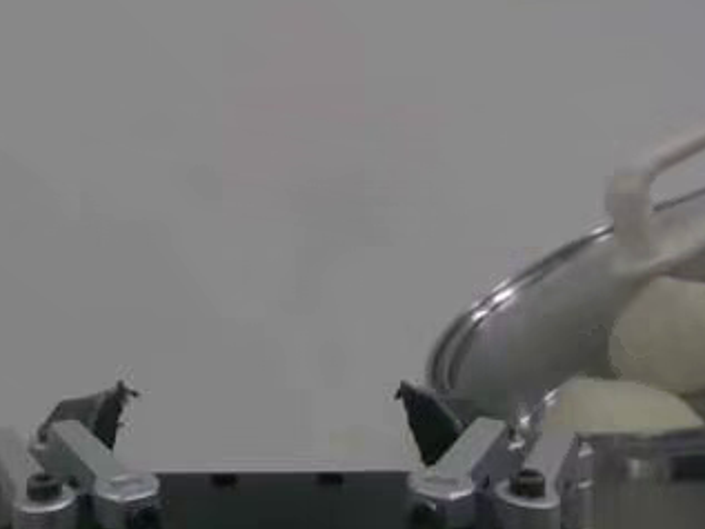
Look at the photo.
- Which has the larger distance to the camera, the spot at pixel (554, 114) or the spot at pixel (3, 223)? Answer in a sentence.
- The spot at pixel (554, 114) is further.
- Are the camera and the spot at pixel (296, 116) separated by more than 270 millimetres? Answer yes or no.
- yes
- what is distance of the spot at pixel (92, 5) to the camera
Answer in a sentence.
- It's about 581 millimetres away.
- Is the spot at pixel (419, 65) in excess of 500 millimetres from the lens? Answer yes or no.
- yes
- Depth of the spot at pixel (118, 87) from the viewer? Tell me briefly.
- Roughly 593 millimetres from the viewpoint.
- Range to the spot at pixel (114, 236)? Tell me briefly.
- 605 millimetres, roughly.
